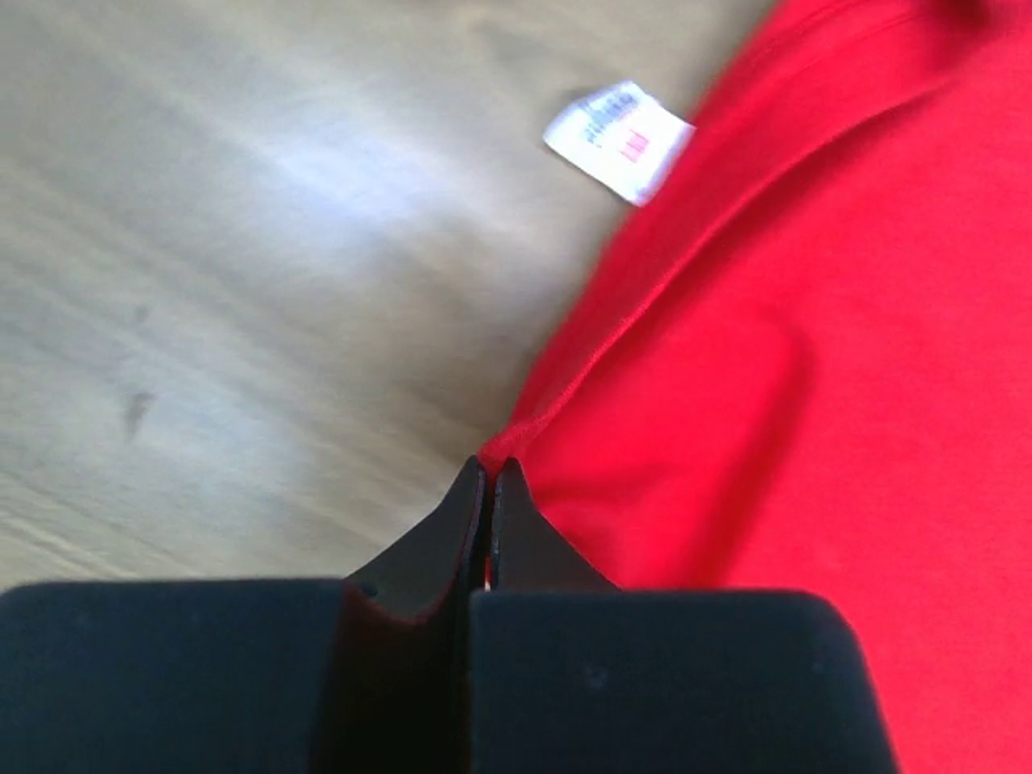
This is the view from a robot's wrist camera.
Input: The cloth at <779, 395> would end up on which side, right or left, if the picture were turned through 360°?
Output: right
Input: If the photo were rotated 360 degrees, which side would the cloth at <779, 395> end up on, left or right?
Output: right
